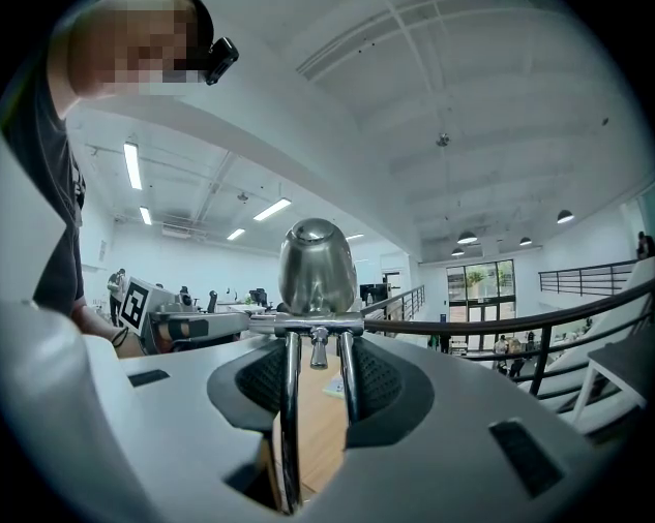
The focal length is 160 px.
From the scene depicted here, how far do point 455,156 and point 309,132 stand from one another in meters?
3.414

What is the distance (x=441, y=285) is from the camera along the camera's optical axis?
696.2 cm

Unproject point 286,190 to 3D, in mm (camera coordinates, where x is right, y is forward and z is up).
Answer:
(-1149, 4036, 1971)

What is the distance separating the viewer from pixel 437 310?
679.6cm

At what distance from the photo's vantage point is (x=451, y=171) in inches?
114.65

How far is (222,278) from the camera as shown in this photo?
5.769 m

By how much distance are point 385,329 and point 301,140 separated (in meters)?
1.673

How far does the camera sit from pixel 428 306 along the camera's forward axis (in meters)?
6.970

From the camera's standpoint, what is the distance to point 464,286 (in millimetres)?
6503

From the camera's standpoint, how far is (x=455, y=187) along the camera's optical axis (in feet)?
11.319

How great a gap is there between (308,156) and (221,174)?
2720mm

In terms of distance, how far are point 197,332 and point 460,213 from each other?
23.289ft

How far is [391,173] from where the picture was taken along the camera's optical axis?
130.95 inches

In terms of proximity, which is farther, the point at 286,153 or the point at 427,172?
the point at 427,172

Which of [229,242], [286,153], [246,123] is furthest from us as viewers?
[229,242]

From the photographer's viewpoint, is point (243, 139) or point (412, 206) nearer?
point (243, 139)

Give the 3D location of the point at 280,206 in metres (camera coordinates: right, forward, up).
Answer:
(-0.987, 3.127, 1.174)
